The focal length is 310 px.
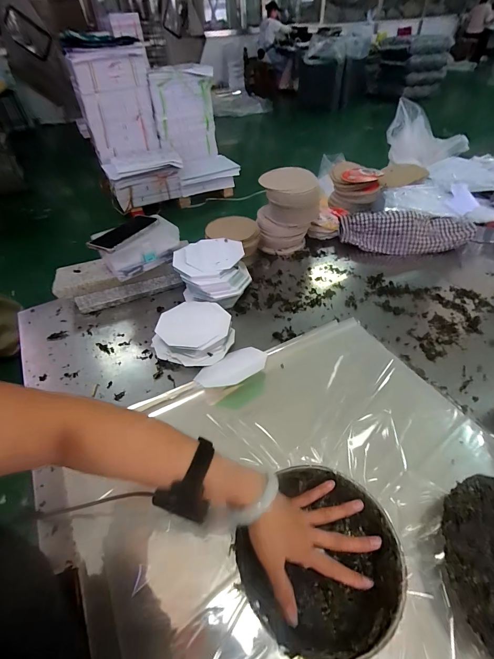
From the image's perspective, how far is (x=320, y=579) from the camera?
0.361 metres

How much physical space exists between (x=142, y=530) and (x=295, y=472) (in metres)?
0.231

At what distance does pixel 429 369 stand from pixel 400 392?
13.6cm

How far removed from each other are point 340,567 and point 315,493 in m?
0.081

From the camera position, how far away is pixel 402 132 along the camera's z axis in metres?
1.626

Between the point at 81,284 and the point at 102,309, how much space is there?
7.8 centimetres

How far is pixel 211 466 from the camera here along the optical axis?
0.356 metres

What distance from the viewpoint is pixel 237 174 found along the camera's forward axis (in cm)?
261.9

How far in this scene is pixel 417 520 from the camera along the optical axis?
0.418 metres

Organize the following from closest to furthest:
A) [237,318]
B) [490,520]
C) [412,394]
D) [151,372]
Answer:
[490,520] < [412,394] < [151,372] < [237,318]

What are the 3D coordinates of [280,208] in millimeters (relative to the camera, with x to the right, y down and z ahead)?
(93, -331, 854)

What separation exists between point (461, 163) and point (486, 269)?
867 millimetres

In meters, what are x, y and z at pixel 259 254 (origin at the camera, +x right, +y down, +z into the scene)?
(0.036, -0.219, 0.909)

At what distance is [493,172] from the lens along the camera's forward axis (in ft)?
4.327

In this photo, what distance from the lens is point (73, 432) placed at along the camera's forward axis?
31.0cm

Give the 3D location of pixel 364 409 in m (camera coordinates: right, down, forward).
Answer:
(0.200, 0.135, 0.529)

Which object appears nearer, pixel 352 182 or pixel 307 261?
pixel 307 261

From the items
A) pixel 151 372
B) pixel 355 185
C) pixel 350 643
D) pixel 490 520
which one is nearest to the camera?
pixel 350 643

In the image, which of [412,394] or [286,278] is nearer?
[412,394]

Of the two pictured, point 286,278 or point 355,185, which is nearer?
point 286,278

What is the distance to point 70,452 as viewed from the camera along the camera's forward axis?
309 millimetres

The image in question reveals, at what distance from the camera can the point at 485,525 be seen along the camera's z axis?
37.5 centimetres

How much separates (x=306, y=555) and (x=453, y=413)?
33.8 centimetres
